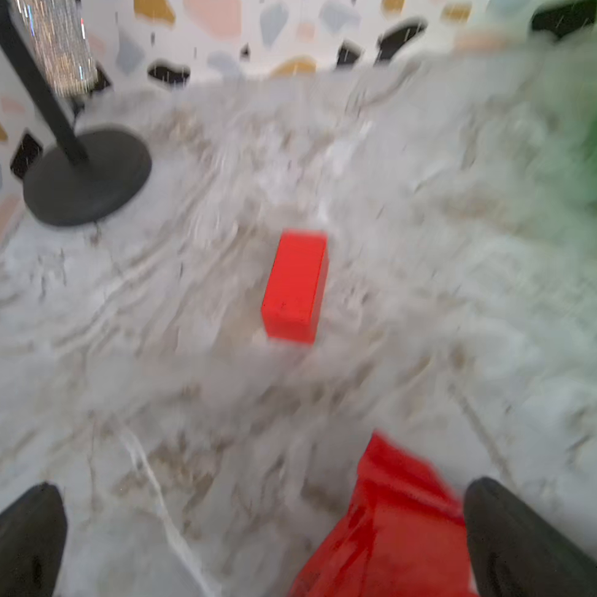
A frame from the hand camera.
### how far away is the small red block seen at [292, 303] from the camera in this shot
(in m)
0.217 m

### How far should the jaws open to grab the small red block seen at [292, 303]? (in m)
0.029 m

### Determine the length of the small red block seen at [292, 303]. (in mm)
58 mm

